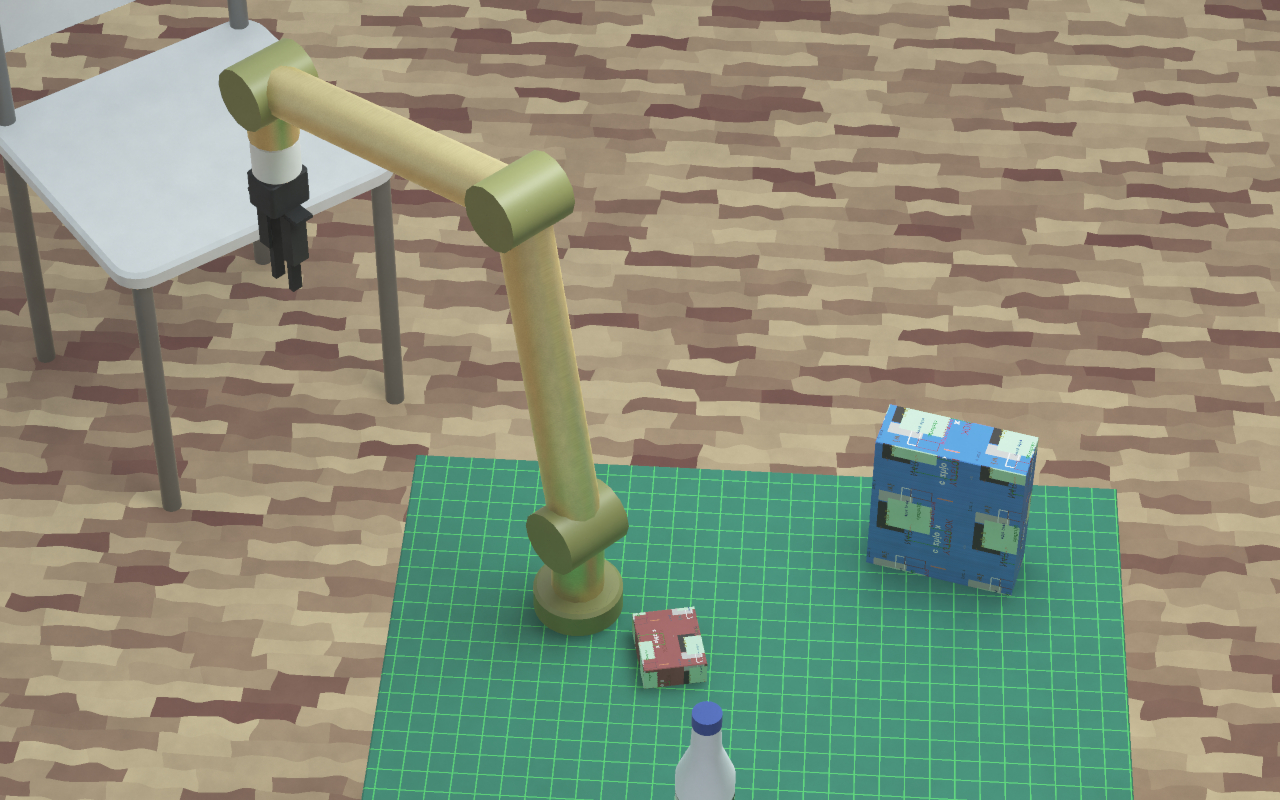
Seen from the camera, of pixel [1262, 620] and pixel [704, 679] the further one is pixel [1262, 620].
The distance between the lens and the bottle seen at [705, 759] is 3.2 m.
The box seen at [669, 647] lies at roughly 3.5 m from the camera.
